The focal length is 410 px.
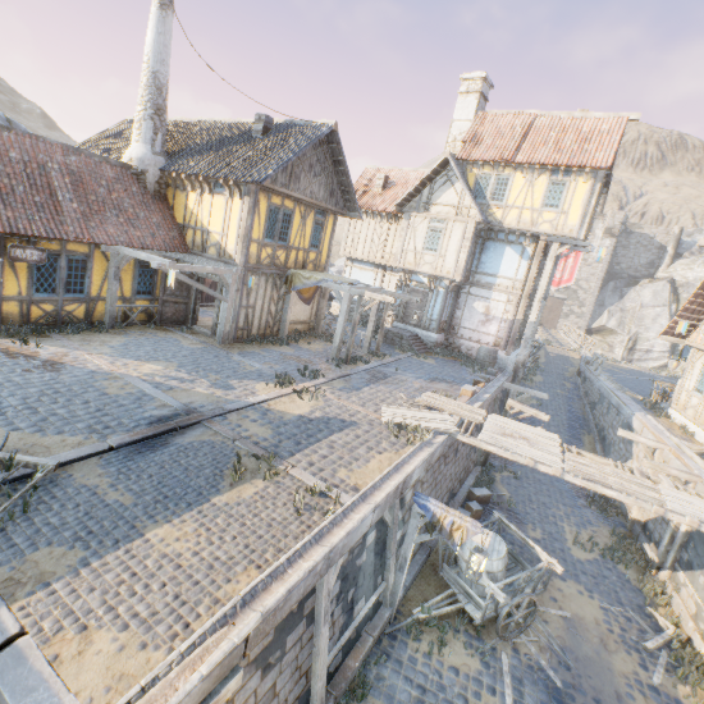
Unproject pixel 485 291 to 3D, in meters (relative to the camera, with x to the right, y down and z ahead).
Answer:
(6.94, -3.23, 21.70)

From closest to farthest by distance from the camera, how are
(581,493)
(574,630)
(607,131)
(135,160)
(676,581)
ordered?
(574,630) → (676,581) → (135,160) → (581,493) → (607,131)

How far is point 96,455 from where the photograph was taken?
704cm

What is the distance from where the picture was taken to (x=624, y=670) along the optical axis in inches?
378

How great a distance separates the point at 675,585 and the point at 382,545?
9410mm

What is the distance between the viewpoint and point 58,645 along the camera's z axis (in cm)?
405

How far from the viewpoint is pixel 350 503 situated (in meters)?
7.29

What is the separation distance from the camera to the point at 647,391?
81.5 feet

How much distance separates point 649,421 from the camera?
17.3 m

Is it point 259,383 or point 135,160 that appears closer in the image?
point 259,383

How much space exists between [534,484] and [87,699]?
16939mm

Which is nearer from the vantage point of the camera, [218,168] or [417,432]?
[417,432]

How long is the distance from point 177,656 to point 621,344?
5511 centimetres

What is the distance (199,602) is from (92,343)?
398 inches

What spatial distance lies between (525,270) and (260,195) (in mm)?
13548

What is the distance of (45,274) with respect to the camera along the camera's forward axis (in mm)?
11929

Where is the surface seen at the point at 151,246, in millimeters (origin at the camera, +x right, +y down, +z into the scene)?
(-7215, -3812, 14204)

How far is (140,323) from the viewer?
1516cm

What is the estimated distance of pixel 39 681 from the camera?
3.71m

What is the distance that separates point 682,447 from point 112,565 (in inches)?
668

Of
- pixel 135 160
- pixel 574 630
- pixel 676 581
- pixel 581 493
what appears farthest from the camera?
pixel 581 493

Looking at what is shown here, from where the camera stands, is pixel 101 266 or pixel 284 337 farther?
pixel 284 337

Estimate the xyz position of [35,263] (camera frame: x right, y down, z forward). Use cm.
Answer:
(-906, -255, 1114)
